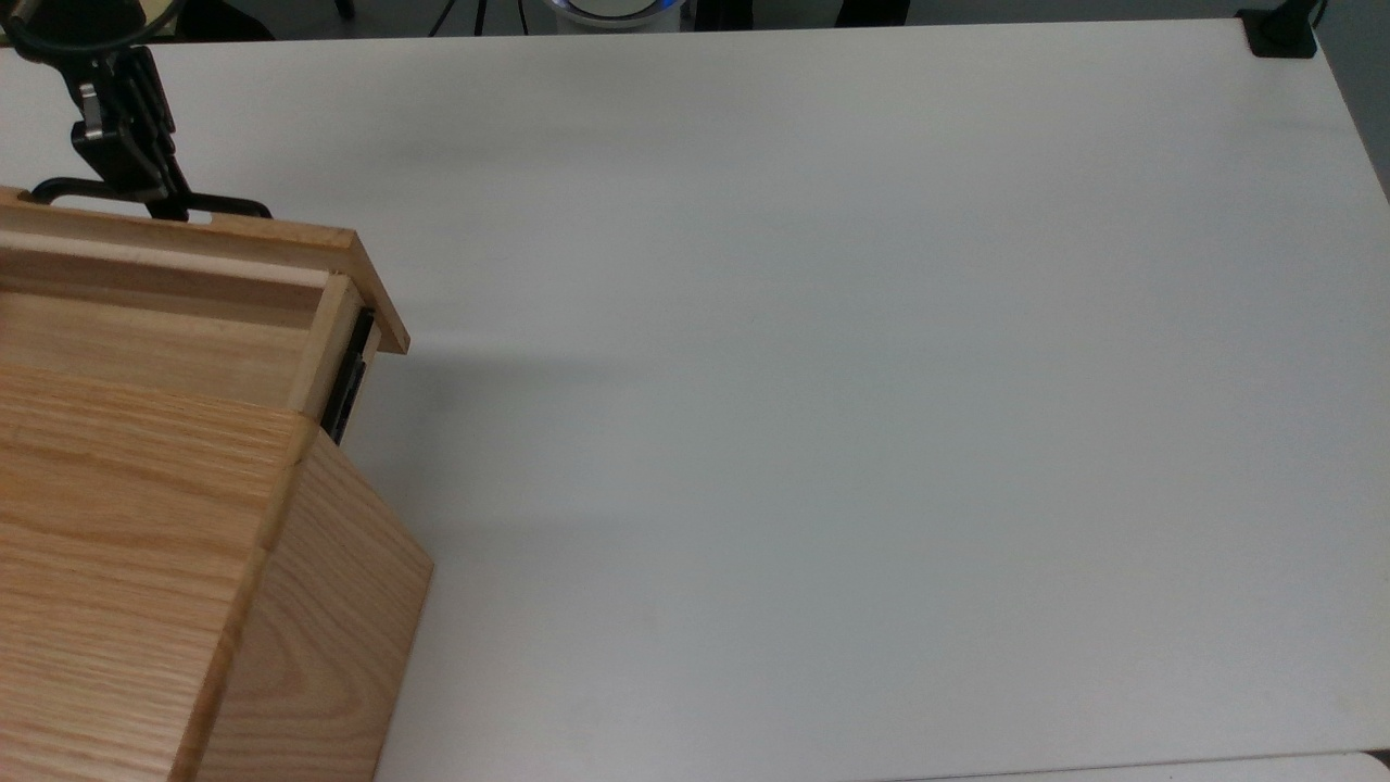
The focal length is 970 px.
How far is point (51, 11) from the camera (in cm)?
54.3
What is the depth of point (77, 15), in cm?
54.9
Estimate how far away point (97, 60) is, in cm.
57.3
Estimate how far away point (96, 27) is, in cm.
55.7
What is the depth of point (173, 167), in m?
0.66
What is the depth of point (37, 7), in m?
0.54
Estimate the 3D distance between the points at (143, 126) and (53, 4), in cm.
8.7
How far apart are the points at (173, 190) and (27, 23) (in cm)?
13.1
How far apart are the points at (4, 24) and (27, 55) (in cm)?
1.9
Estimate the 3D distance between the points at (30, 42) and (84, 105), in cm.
4.0
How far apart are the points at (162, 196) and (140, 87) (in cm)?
7.1
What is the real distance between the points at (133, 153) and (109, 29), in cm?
7.0
